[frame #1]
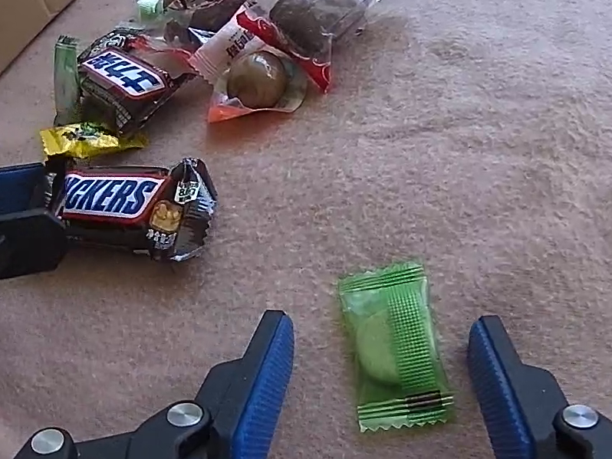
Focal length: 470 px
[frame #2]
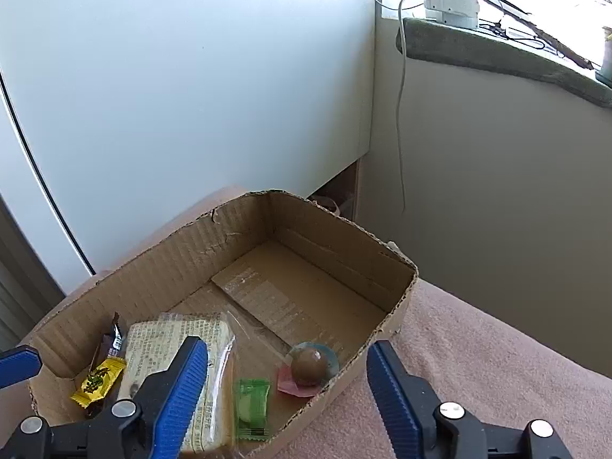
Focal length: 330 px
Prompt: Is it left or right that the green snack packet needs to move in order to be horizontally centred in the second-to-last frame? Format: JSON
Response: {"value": "left"}

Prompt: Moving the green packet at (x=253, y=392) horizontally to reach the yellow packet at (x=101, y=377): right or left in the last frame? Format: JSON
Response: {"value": "left"}

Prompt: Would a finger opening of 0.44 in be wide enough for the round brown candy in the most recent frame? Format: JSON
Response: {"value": false}

